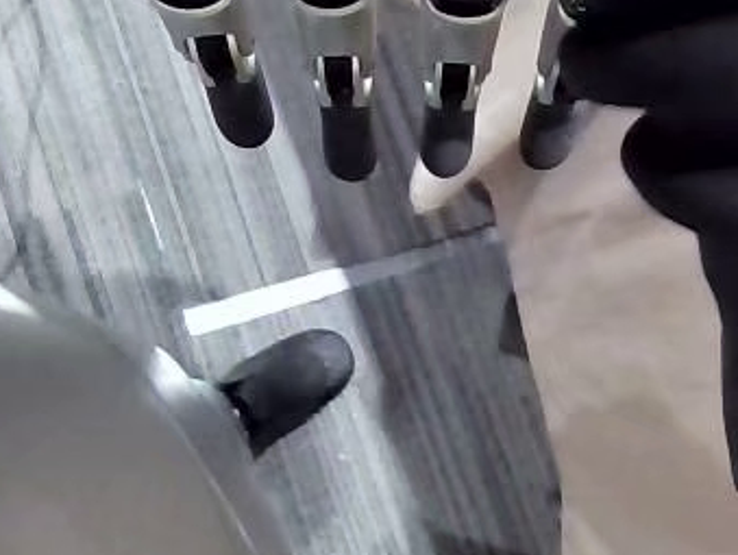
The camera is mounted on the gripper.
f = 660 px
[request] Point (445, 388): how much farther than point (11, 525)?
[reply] The gap is 18.6 inches.
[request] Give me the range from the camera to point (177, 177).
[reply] Approximately 24.4 inches.
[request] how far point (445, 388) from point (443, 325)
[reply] About 2.3 inches, straight-line.
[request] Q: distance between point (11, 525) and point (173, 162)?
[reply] About 20.3 inches apart.
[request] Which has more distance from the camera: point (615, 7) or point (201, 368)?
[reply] point (201, 368)
